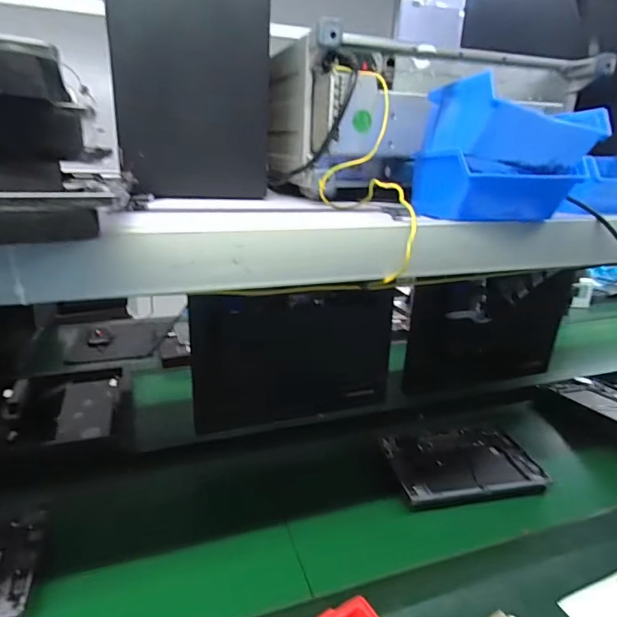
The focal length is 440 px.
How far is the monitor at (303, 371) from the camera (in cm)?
76.6
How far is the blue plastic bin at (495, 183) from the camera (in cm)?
44.6
